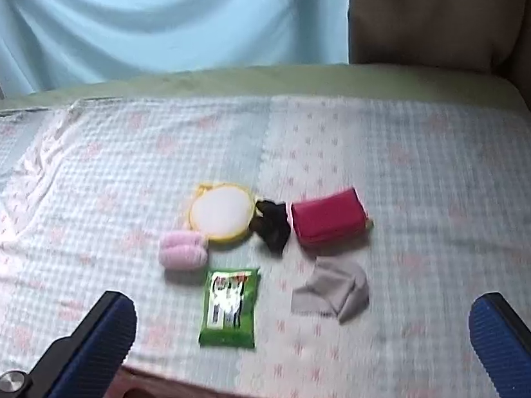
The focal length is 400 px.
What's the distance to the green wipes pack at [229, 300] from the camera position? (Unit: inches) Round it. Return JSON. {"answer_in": 20}
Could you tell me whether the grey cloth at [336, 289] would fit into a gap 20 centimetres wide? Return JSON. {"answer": true}
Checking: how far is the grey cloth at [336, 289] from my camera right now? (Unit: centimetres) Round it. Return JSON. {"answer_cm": 50}
